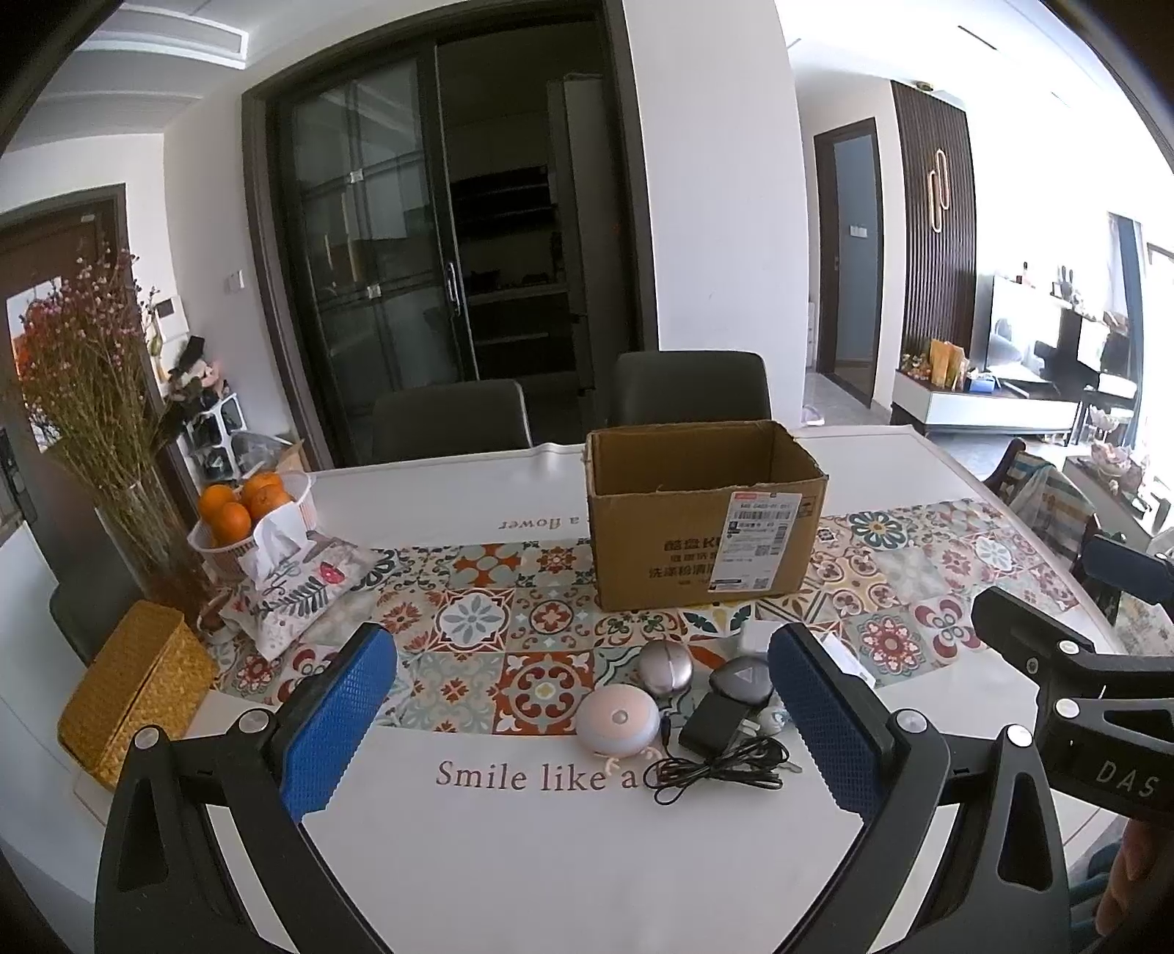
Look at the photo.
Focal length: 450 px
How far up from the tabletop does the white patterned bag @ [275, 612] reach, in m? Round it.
0.07 m
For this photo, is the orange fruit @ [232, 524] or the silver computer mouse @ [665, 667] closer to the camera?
the silver computer mouse
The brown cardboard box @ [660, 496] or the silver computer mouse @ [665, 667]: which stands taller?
the brown cardboard box
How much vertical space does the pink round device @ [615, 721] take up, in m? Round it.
0.04 m
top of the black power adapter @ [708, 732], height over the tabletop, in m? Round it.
0.03 m
